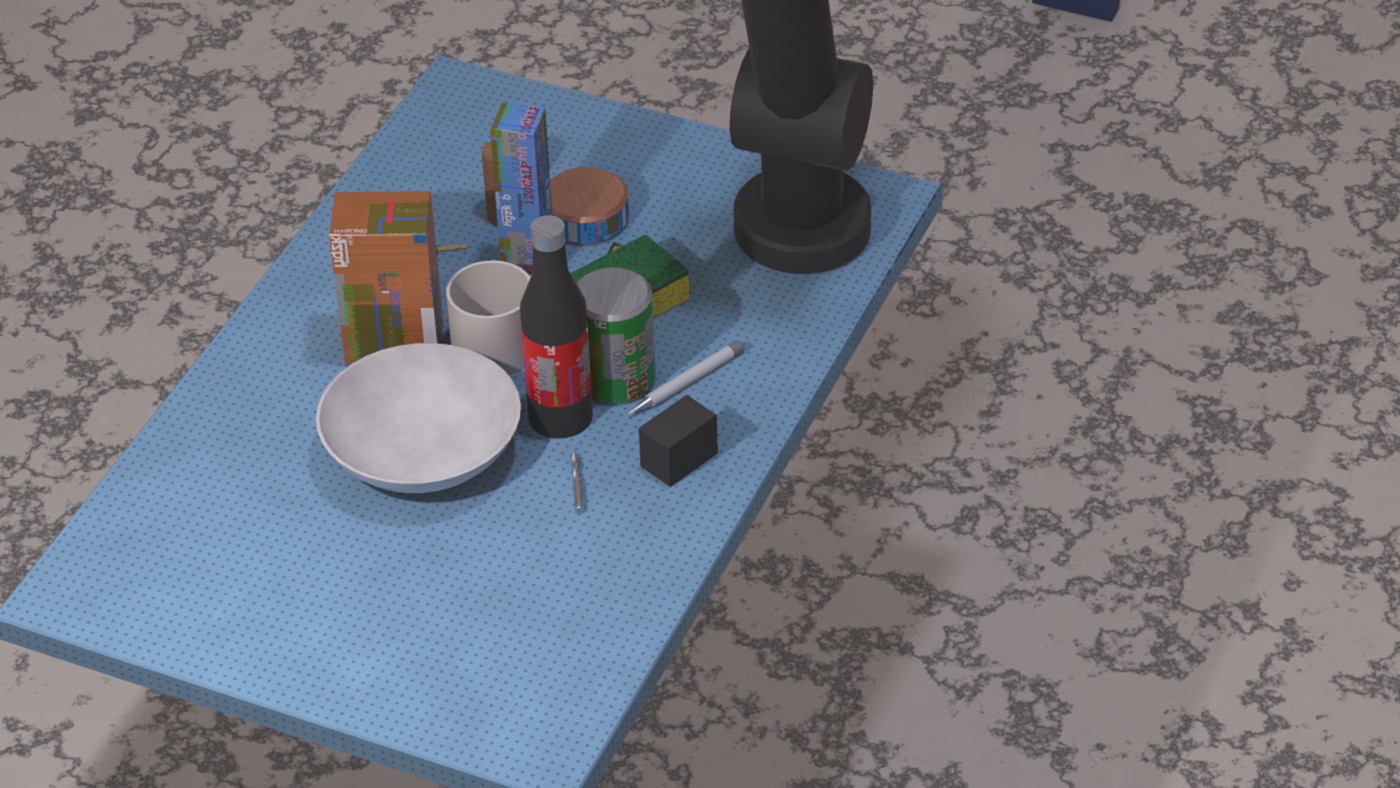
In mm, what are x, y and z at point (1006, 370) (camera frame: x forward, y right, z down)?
(4238, 369, -28)

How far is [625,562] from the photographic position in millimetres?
3125

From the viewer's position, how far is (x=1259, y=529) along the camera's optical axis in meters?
4.03

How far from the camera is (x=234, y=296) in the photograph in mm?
4369

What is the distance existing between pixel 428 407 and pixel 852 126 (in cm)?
47.8

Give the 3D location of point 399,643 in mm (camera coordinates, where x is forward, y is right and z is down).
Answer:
(3060, -261, 217)

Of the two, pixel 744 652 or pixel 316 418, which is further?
pixel 744 652

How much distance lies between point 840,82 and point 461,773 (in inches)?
30.32

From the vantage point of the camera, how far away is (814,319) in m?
3.35

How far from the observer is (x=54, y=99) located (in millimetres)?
4666

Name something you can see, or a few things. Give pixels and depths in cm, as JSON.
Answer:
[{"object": "can", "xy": [590, 204], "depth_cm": 343.3}, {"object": "mug", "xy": [488, 311], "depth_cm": 335.3}]

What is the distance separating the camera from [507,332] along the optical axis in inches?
128.81

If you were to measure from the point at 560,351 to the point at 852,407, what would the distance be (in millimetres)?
1074

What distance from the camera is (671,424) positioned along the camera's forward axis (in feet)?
10.44

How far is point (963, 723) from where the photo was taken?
382.7 centimetres

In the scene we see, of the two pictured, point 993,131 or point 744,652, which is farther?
point 993,131

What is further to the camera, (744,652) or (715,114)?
(715,114)

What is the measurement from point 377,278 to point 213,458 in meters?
0.22
